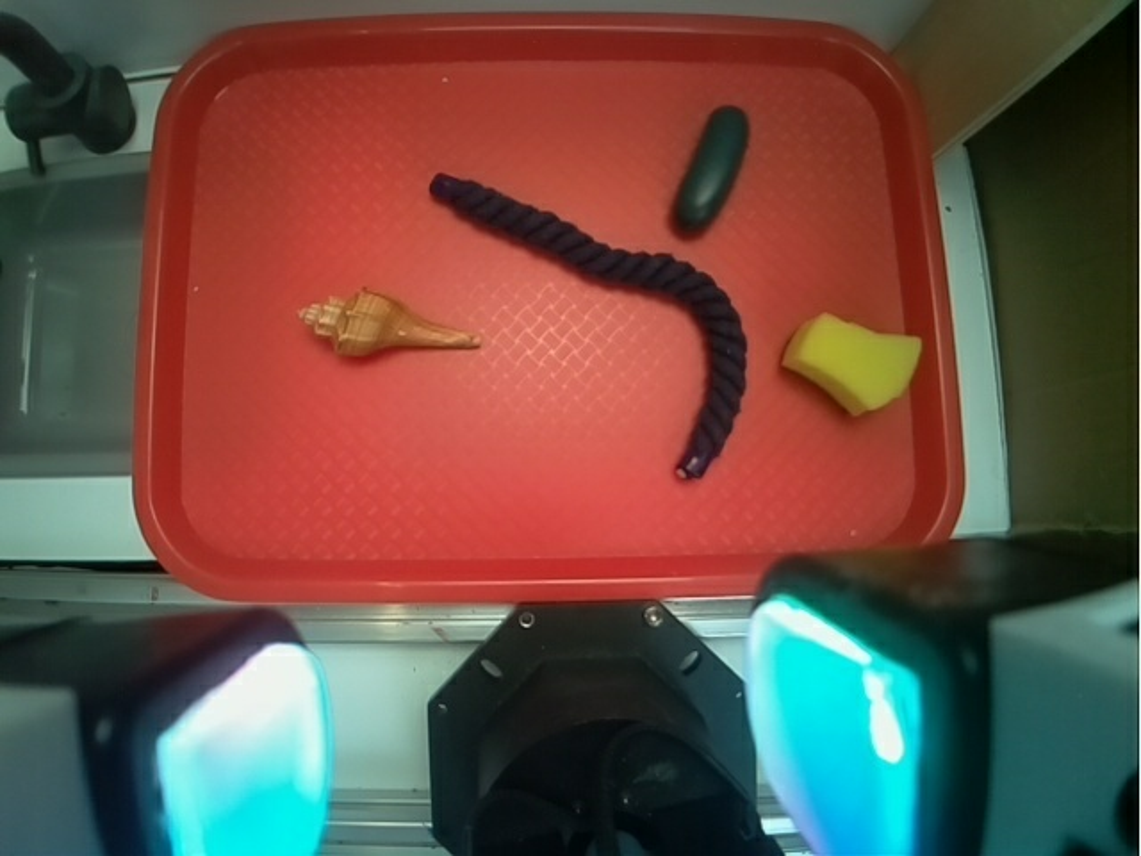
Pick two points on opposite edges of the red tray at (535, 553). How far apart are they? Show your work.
Real size ≈ 40.7 cm
Edges: (141, 309), (949, 309)
Size in pixels = 949 - 141 = 808 px
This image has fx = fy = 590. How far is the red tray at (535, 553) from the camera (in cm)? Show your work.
Depth = focal length · real size / size in pixels = 590 · 40.7 / 808 = 29.7 cm
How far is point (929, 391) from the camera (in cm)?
29.0
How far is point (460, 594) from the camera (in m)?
0.27
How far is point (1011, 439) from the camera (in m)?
0.30
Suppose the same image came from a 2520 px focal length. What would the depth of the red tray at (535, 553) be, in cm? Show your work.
Depth = focal length · real size / size in pixels = 2520 · 40.7 / 808 = 126.9 cm
